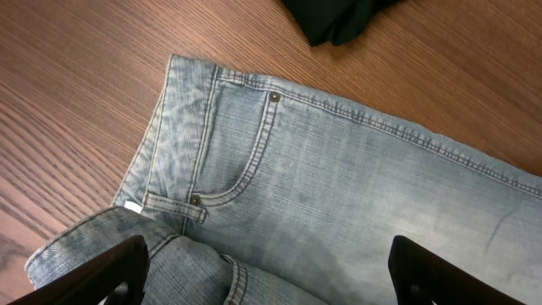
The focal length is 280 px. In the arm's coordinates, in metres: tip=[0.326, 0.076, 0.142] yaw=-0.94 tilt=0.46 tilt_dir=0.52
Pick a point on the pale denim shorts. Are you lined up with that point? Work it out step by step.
Pale denim shorts: at (284, 176)
Where the gripper would land: (260, 189)
Error right in the picture ~ 0.022 m
Error up in the picture ~ 0.013 m
Picture right, in the arm's axes = (cos(yaw), sin(yaw)) = (cos(-0.94), sin(-0.94)) = (0.590, -0.808)
Picture up, in the arm's axes = (-sin(yaw), cos(yaw)) = (0.808, 0.590)
Move = error right * picture right + error up * picture up = 0.022 * (0.590, -0.808) + 0.013 * (0.808, 0.590) = (0.023, -0.010) m
Goal = tip + move = (0.326, 0.076) + (0.023, -0.010) = (0.349, 0.066) m
Length of the move = sqrt(0.023**2 + (-0.010)**2) = 0.025 m
Lined up (within 0.02 m)? 0.025 >= 0.02, so no
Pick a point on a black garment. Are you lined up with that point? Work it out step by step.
Black garment: at (332, 20)
Where the gripper would land: (260, 189)
Error right in the picture ~ 0.055 m
Error up in the picture ~ 0.140 m
Picture right, in the arm's axes = (cos(yaw), sin(yaw)) = (cos(-0.94), sin(-0.94)) = (0.590, -0.808)
Picture up, in the arm's axes = (-sin(yaw), cos(yaw)) = (0.808, 0.590)
Move = error right * picture right + error up * picture up = 0.055 * (0.590, -0.808) + 0.140 * (0.808, 0.590) = (0.146, 0.038) m
Goal = tip + move = (0.326, 0.076) + (0.146, 0.038) = (0.472, 0.114) m
Length of the move = sqrt(0.146**2 + 0.038**2) = 0.151 m
Lined up (within 0.02 m)? 0.151 >= 0.02, so no
